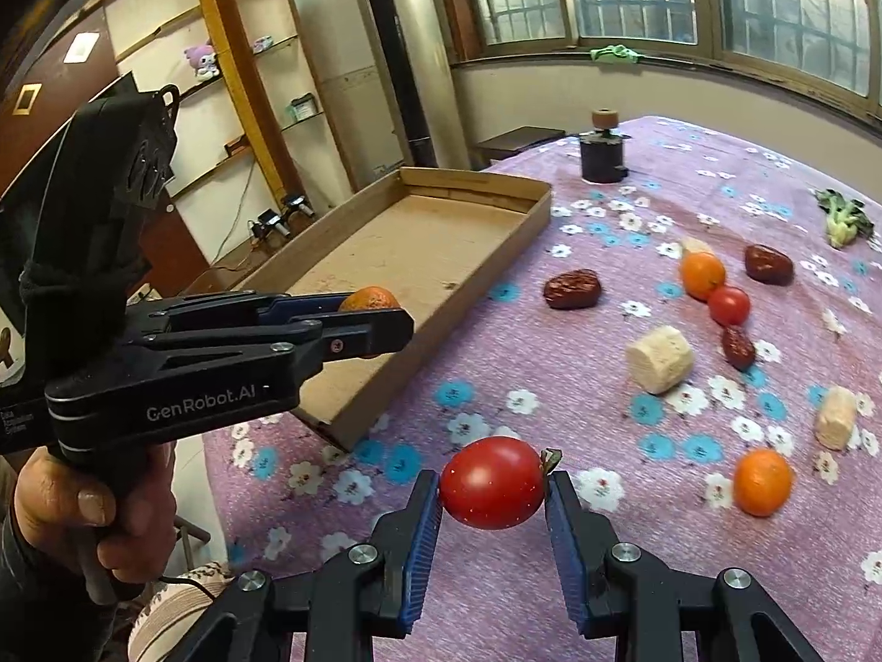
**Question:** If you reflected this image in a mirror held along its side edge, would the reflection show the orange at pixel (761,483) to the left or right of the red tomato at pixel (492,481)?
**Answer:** left

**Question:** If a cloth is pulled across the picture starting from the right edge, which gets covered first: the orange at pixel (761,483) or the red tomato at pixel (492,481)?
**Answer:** the orange

